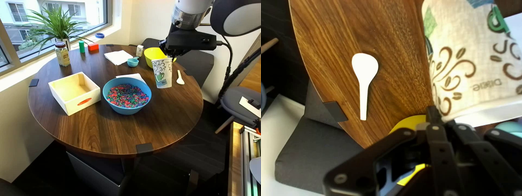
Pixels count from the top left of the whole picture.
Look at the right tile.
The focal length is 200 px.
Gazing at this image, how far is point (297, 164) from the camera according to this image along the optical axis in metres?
1.315

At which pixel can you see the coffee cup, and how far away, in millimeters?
[475,62], 132 millimeters

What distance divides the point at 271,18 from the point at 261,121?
2.688 feet

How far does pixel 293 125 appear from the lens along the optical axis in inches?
70.76

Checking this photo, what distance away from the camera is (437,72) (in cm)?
15.5

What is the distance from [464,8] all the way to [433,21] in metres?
0.027

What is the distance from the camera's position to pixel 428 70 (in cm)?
29.0

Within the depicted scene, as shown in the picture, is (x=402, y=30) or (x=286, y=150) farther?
(x=286, y=150)

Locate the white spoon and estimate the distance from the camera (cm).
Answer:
(365, 70), 29.2 cm

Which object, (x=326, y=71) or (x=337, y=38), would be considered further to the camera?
(x=326, y=71)

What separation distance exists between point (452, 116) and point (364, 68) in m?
0.181

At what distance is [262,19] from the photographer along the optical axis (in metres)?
1.428

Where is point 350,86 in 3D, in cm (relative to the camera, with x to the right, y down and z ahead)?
(-6.7, -1.9, 32.7)

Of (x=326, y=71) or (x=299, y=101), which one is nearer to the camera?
(x=326, y=71)

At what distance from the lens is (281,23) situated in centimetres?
142.1

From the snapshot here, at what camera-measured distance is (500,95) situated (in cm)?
12.0

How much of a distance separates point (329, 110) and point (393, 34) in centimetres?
19.1

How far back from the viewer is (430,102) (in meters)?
0.330

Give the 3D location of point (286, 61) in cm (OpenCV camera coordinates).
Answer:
(-84.3, -29.1, 164.3)
